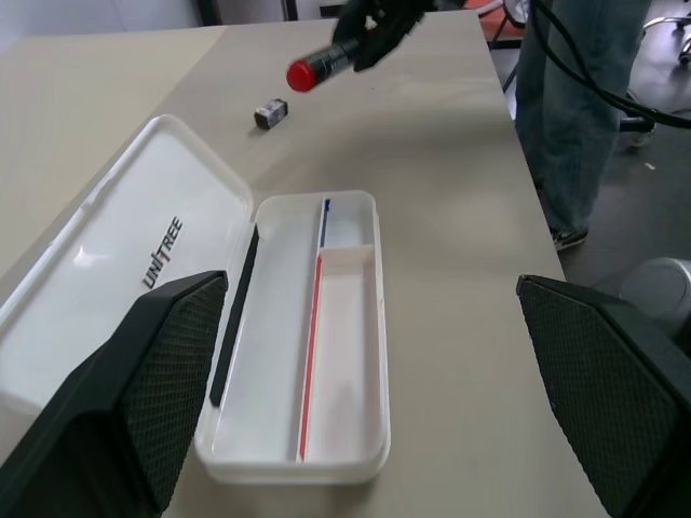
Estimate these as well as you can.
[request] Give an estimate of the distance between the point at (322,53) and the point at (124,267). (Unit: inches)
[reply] 8.2 in.
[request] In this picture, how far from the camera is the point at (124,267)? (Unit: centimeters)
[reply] 20.1 cm.
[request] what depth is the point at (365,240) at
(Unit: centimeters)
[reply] 28.5 cm.
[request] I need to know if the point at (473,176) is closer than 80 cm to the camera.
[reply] Yes.
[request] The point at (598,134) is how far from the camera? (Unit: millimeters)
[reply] 973 mm.
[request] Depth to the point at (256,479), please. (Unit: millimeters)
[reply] 174 mm.
